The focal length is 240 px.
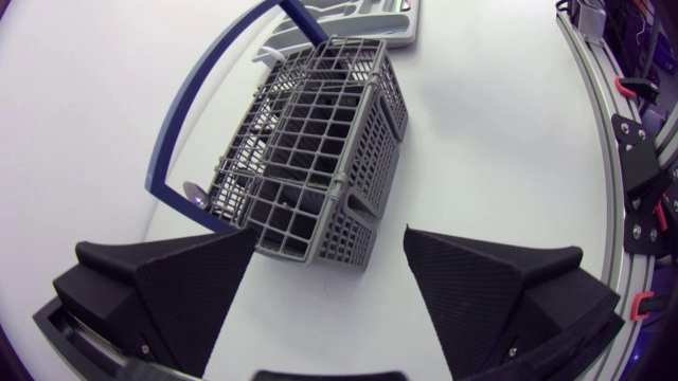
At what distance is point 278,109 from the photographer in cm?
23.6

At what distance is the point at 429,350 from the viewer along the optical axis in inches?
6.73

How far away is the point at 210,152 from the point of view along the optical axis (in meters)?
0.50

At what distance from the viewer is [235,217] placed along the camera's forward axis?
199 mm

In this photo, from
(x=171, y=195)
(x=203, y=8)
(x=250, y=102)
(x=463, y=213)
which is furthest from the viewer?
(x=203, y=8)

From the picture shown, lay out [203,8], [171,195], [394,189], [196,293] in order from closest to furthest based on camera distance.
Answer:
1. [196,293]
2. [171,195]
3. [394,189]
4. [203,8]

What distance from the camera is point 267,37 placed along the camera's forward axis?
51.3 centimetres

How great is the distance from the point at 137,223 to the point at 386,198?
0.65m

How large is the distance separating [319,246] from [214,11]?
800 millimetres

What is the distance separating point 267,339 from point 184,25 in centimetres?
78.4

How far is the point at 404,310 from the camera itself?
0.20 metres

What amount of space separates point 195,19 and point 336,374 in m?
0.87

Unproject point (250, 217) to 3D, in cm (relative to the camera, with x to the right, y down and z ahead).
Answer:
(-6.5, 3.7, 18.9)

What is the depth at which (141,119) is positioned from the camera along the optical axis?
1.583 ft

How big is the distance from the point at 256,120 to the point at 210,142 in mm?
348

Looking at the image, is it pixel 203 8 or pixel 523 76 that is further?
pixel 203 8

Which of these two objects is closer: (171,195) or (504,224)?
(171,195)

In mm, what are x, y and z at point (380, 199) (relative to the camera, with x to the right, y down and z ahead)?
(54, 28, 244)

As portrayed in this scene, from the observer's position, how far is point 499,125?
0.23 meters

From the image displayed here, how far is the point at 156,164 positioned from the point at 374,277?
8.77 inches

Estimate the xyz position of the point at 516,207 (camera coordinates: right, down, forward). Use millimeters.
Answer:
(193, 36, 191)

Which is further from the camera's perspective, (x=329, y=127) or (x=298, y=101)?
(x=298, y=101)

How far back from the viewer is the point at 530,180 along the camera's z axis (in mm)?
192
